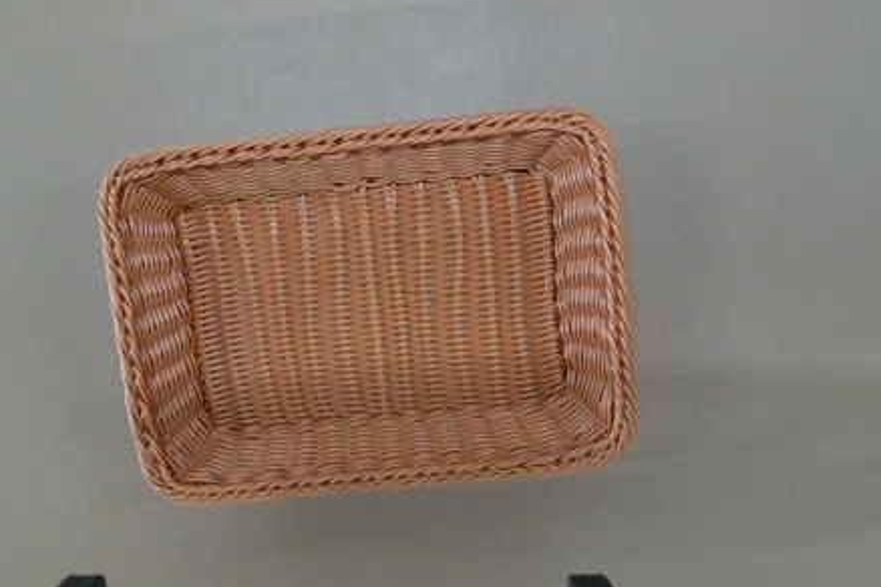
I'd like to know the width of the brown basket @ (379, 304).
Roughly 331 millimeters

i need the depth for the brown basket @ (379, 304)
Roughly 579 millimeters

